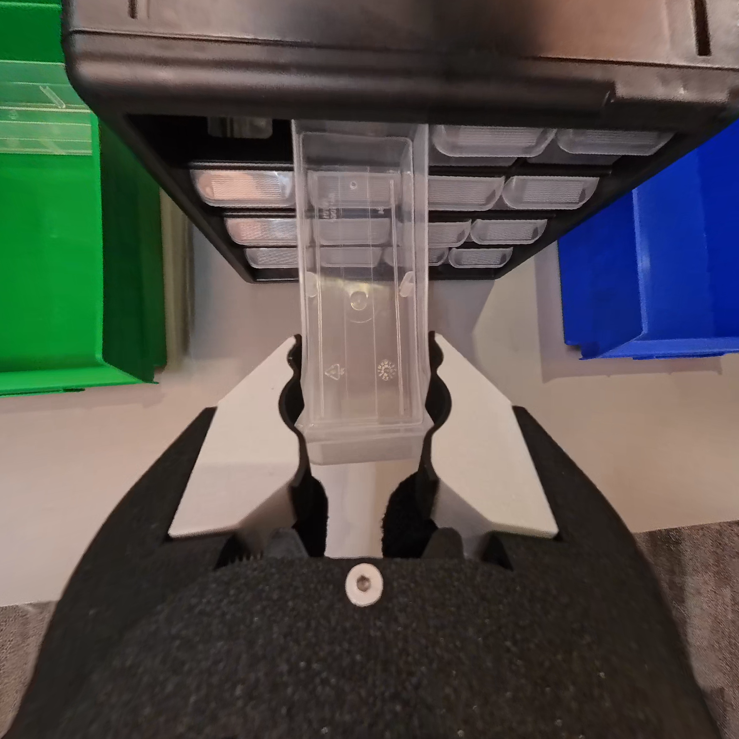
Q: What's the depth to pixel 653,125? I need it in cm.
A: 13.1
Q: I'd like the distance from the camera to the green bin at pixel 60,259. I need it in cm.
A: 29.4
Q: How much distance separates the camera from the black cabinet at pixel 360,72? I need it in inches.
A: 4.4
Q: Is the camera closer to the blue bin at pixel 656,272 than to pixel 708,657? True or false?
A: true
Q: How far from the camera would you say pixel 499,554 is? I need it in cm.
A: 6.1
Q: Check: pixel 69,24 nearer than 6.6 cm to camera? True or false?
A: false
